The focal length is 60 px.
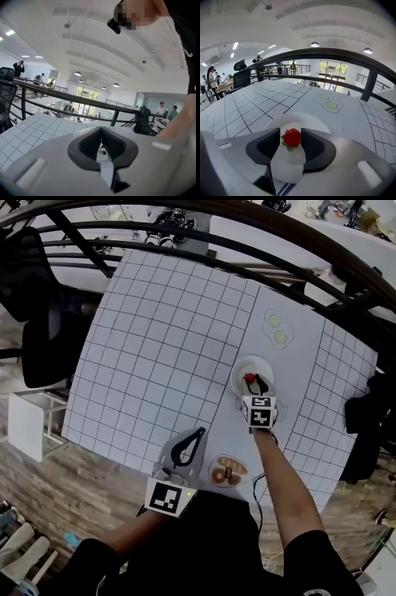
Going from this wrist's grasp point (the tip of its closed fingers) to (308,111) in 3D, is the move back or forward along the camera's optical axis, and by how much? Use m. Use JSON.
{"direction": "forward", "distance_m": 0.080}

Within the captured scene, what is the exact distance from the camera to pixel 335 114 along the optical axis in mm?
173

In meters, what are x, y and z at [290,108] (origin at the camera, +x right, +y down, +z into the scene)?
(-0.024, 0.036, 0.195)

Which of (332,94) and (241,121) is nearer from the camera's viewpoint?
(241,121)

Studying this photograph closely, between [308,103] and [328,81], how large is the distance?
0.318 metres

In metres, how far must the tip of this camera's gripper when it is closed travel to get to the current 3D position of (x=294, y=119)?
0.048

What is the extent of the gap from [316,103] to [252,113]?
24.1 centimetres

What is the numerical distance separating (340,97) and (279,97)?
11.79 inches

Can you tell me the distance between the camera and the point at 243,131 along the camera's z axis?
3.93 inches

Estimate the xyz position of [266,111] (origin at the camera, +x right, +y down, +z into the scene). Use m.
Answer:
(-0.105, 0.046, 0.175)

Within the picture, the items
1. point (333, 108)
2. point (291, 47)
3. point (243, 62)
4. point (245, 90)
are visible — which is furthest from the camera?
point (291, 47)

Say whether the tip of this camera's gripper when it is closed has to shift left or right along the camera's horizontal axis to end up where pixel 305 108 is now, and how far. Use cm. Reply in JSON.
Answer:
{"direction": "right", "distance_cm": 4.8}

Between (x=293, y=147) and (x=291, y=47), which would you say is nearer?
(x=293, y=147)

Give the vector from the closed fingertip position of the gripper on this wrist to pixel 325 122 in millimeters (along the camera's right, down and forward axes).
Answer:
(98, 12, 45)

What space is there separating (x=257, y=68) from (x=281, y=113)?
102.9 cm

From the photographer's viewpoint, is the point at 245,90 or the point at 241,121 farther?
the point at 245,90

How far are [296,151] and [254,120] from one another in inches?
5.64

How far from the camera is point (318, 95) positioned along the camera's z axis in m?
0.278

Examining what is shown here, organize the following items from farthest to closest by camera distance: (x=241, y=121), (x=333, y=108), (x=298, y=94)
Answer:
(x=298, y=94) → (x=333, y=108) → (x=241, y=121)

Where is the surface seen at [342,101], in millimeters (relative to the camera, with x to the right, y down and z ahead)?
(204, 14, 237)

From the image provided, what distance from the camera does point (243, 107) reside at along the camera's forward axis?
179 millimetres

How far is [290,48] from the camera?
325.3 cm

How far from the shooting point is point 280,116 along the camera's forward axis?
147 millimetres

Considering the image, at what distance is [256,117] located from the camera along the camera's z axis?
0.489 feet

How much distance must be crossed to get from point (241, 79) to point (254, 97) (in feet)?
3.274

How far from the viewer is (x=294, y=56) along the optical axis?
0.422 m

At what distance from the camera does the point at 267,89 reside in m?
0.337
